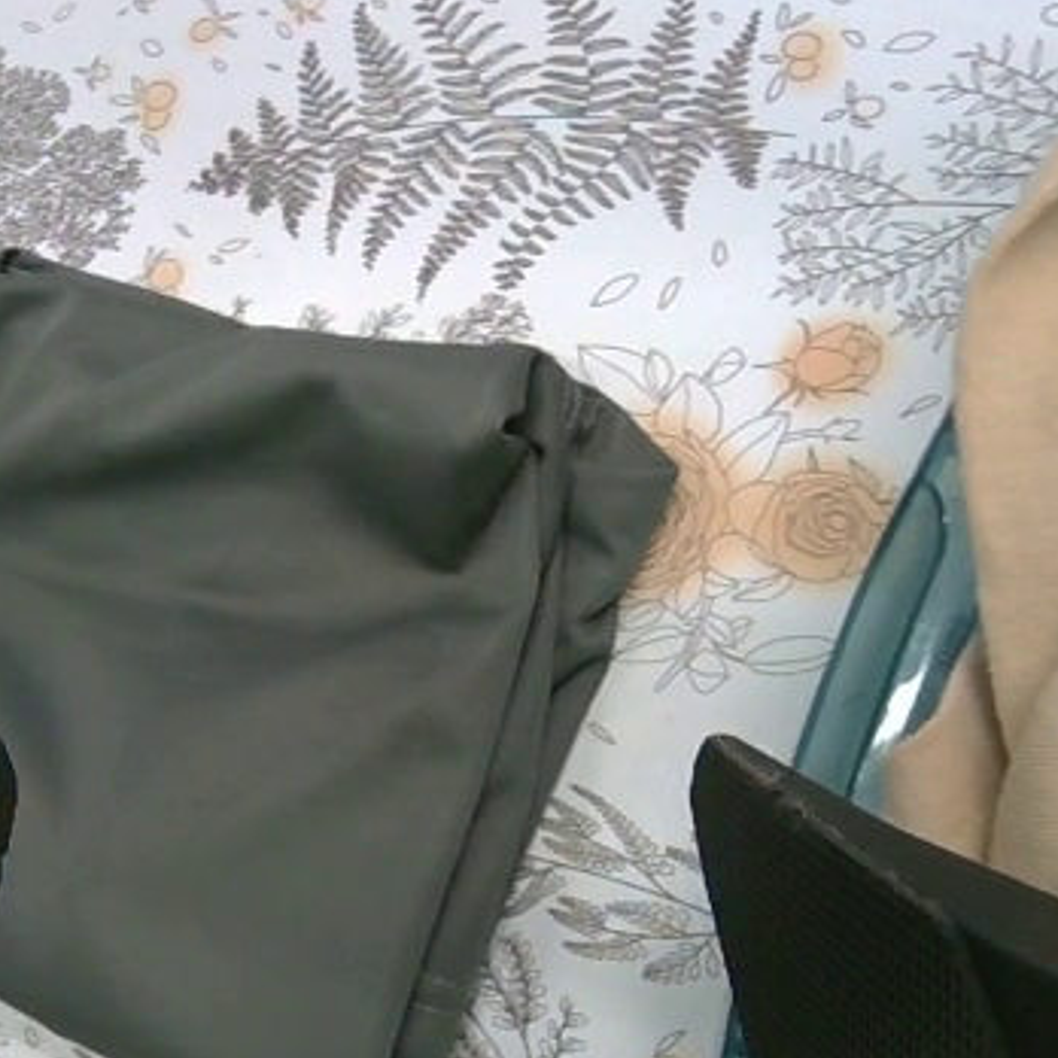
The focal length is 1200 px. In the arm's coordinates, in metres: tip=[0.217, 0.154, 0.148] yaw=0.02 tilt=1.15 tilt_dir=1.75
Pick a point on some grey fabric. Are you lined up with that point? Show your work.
Grey fabric: pixel (269, 591)
Spot straight below the gripper: (556, 834)
Gap right in the image ≈ -0.065 m
Gap up in the image ≈ 0.058 m
Image right, in the arm's axes = (cos(yaw), sin(yaw)) = (cos(0.02), sin(0.02)) = (1.000, 0.020)
Image up, in the arm's axes = (-sin(yaw), cos(yaw)) = (-0.020, 1.000)
Move = gap right * image right + gap up * image up = -0.065 * (1.000, 0.020) + 0.058 * (-0.020, 1.000) = (-0.066, 0.057) m
Target = tip + move = (0.217, 0.154) + (-0.066, 0.057) = (0.151, 0.211) m
Distance to move = sqrt((-0.066)^2 + 0.057^2) = 0.087 m
Lined up (within 0.02 m)? 0.087 >= 0.02, so no
